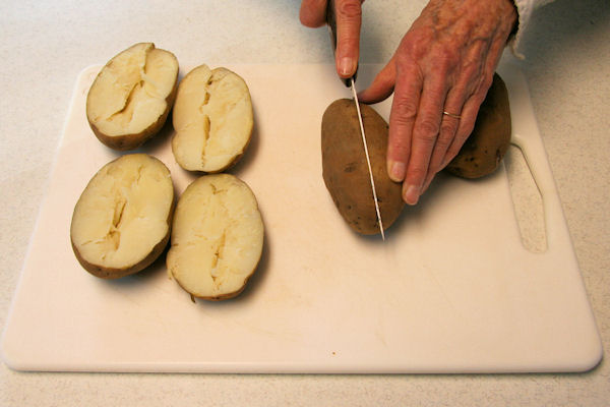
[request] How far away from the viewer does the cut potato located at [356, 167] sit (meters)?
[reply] approximately 0.47 meters
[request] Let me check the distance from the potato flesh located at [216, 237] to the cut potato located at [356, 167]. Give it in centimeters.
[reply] approximately 11 centimeters
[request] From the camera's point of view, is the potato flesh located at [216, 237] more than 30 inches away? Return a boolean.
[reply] false
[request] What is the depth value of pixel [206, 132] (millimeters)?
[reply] approximately 523 millimeters
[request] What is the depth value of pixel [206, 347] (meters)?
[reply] approximately 0.47 meters
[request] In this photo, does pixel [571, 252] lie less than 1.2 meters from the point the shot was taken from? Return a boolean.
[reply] true
